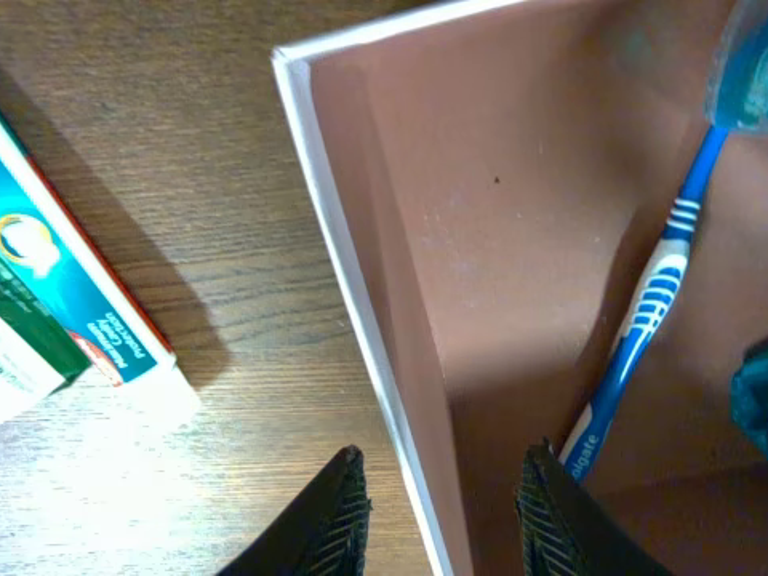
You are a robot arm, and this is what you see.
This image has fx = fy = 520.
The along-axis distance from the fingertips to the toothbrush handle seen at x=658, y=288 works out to 94mm.
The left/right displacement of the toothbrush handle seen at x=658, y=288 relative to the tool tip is 76mm right.
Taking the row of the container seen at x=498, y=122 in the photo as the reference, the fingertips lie below it.
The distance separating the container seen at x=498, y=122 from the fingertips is 114mm.
